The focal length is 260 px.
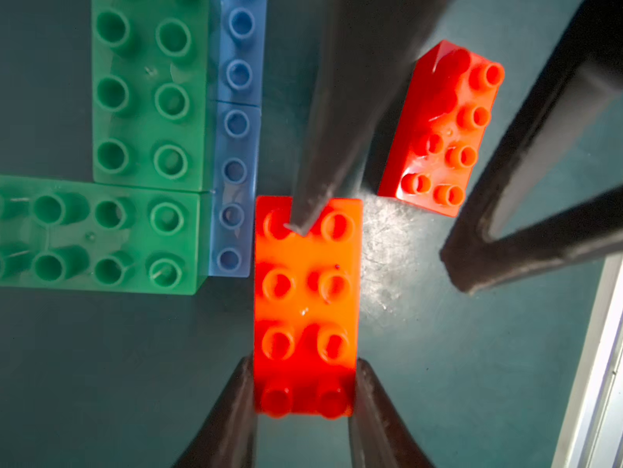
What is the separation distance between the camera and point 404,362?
147 millimetres

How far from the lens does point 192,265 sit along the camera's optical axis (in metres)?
0.085

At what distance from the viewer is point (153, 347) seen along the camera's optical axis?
121mm

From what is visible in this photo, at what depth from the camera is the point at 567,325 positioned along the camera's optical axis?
16.6 cm

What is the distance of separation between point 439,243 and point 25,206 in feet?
0.545

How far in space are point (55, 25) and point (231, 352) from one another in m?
0.146

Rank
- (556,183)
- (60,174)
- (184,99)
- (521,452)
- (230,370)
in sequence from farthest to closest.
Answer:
(521,452) → (556,183) → (230,370) → (60,174) → (184,99)

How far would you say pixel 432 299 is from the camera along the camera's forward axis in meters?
0.145

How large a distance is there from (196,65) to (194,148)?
0.024 m

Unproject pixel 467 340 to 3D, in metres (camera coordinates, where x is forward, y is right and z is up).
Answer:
(0.153, 0.089, -0.057)

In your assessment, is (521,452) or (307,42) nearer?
(307,42)

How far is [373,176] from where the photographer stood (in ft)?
0.424

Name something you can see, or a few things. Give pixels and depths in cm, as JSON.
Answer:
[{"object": "red lego brick", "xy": [308, 303], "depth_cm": 7.9}]

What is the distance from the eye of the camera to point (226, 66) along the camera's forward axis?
9.6 centimetres

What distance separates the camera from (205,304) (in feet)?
0.403

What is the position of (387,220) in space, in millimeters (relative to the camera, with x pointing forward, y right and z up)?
(133, 38, 6)

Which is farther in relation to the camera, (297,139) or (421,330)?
(421,330)

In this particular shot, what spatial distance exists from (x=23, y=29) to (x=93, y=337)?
0.389 feet
